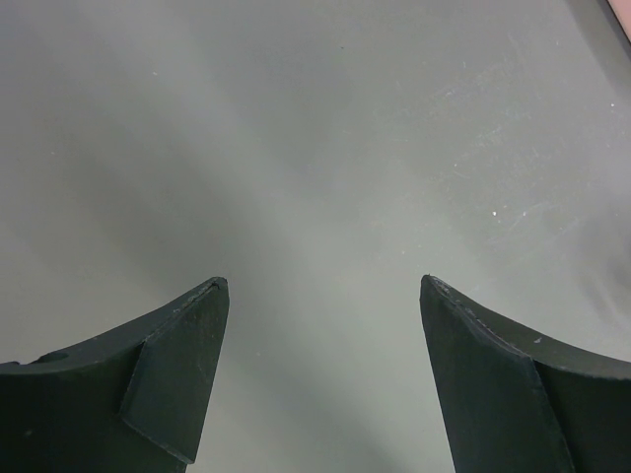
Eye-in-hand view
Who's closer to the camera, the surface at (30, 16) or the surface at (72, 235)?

The surface at (30, 16)

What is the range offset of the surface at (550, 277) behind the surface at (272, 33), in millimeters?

52 mm

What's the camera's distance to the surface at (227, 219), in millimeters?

259 mm

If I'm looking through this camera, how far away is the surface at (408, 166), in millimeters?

254 mm

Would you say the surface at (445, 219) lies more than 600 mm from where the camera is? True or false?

False

